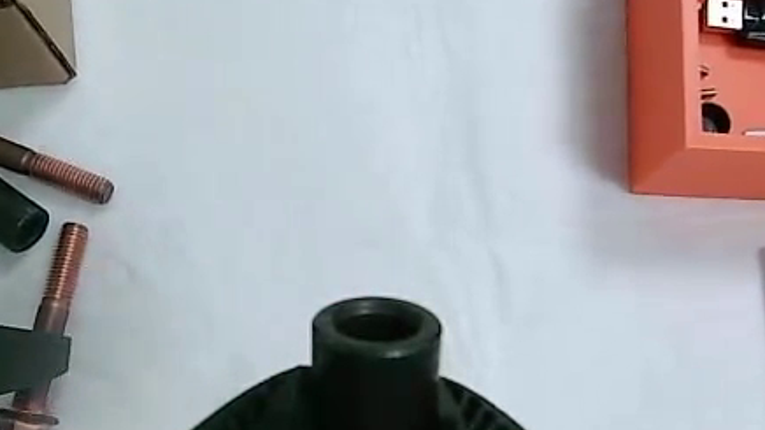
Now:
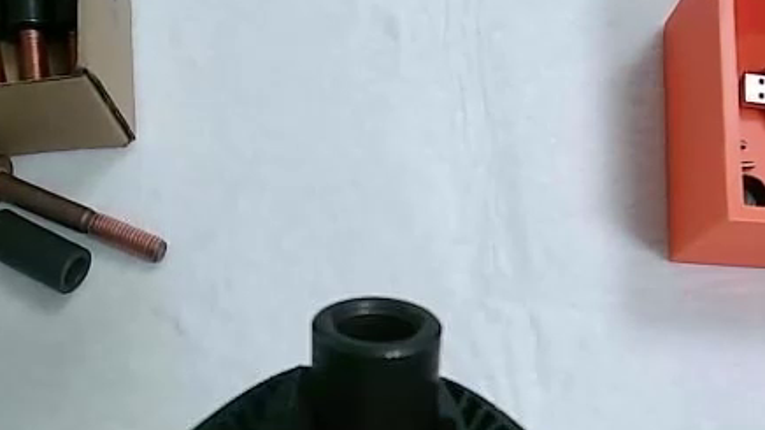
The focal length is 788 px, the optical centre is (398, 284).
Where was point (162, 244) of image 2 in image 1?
[108, 185]
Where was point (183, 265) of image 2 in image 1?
[131, 206]
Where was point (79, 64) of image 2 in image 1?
out of view
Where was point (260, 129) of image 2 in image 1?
[207, 62]
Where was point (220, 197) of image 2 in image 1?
[167, 135]
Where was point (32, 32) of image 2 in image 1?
out of view
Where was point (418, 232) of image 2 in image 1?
[374, 168]
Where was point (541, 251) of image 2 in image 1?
[500, 186]
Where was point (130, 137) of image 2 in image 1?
[70, 73]
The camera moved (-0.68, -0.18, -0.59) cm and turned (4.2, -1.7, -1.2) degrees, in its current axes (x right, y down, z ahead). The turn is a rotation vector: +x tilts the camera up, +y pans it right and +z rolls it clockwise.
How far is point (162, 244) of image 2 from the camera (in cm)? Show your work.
Same point in image 1: (108, 185)
Lens distortion: small
Corrected for the turn = (108, 185) rotated by (-4.2, 1.7, 1.2) degrees = (138, 238)
Disparity in x = 138 − 162 = -24 px
Pixels from centre = 138 − 398 = -260 px
Depth = (focal length × move right − pixels from centre × move ahead) / disparity = (788 × (-0.68) − (-260) × (-0.59)) / (-24) = (-535.84 − 153.4) / (-24) = -689.24 / (-24) = 28.7 cm
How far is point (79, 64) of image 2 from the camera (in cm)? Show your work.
Same point in image 1: out of view, so can't triangulate
Depth by eye ≈ 25.3 cm
